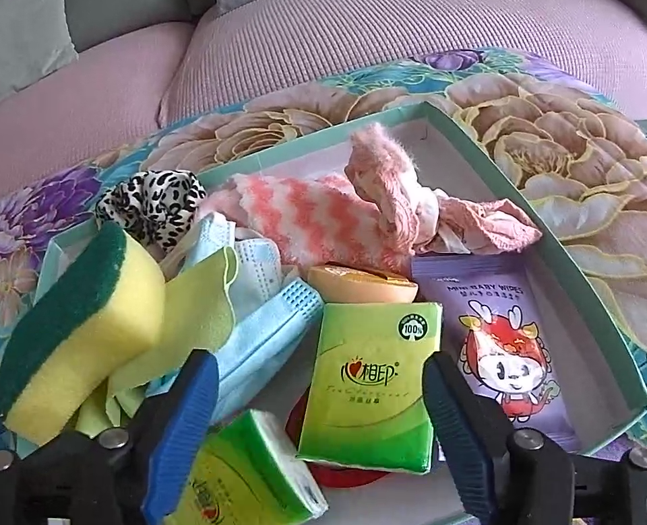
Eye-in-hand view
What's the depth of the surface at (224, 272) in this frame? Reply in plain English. The surface at (224, 272) appears at a camera distance of 14.8 cm.
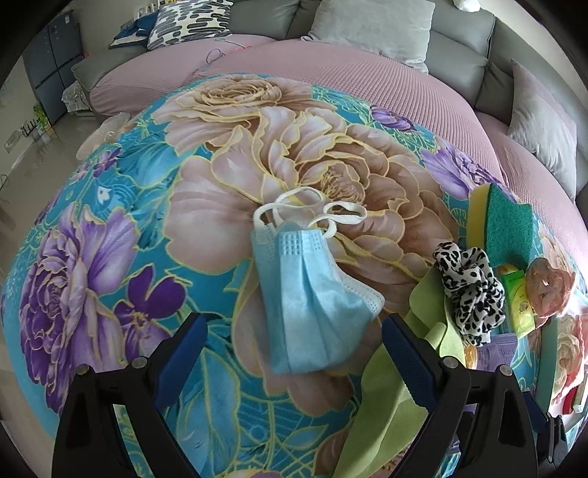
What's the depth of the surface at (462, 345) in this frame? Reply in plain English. The surface at (462, 345) appears at a camera distance of 10.1 cm.
